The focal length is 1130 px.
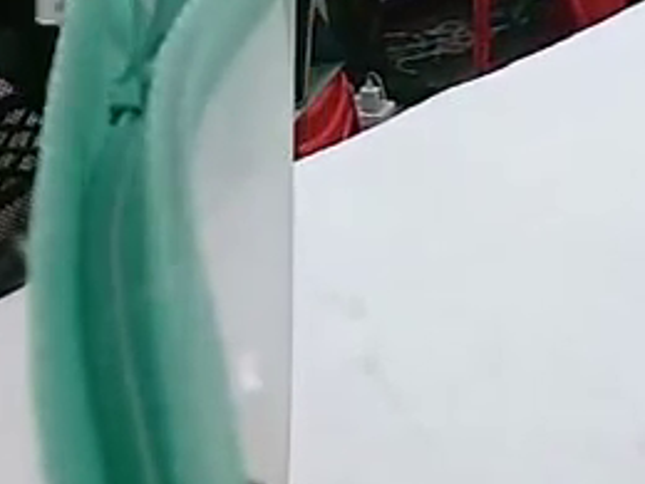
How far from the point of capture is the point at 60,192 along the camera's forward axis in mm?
108

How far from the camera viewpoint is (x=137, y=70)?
0.113 metres

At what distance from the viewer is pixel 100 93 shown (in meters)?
0.111

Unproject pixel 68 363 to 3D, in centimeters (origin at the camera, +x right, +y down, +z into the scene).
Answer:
(-2.4, 1.2, 10.5)

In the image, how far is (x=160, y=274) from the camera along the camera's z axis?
0.107 meters

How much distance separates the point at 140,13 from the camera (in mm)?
115

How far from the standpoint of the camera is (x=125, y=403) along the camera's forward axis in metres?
0.104

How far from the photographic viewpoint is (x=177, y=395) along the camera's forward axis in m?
0.105

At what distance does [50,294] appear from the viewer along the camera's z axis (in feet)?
0.349

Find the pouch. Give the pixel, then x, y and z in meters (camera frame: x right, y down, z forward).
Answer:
[164, 291], at (-0.015, 0.005, 0.107)
